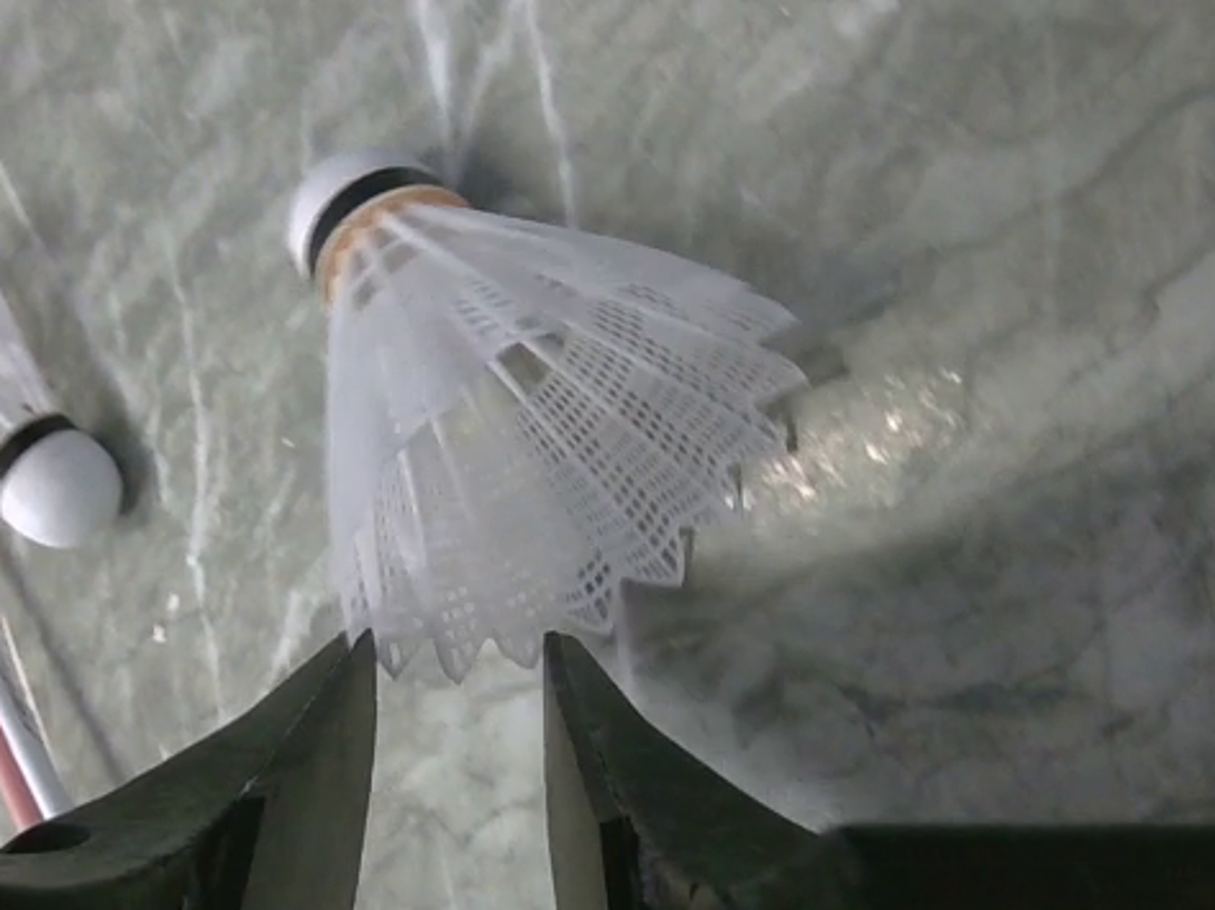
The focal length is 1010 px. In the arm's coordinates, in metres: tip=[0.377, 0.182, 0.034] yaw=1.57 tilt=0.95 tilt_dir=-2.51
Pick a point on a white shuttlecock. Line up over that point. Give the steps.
White shuttlecock: pixel (552, 393)
Where the gripper would land: (483, 646)
Gap right in the image ≈ 0.014 m
Gap up in the image ≈ 0.038 m
Image right, in the arm's axes = (cos(yaw), sin(yaw)) = (cos(1.57), sin(1.57)) = (0.001, 1.000)
Image up, in the arm's axes = (-sin(yaw), cos(yaw)) = (-1.000, 0.001)
Move = gap right · image right + gap up · image up = 0.014 · (0.001, 1.000) + 0.038 · (-1.000, 0.001) = (-0.038, 0.014) m
New position = tip + move = (0.377, 0.182) + (-0.038, 0.014) = (0.339, 0.196) m
Length of the move = √((-0.038)² + 0.014²) = 0.040 m
Lined up already (within 0.02 m)? 0.040 ≥ 0.02, so no
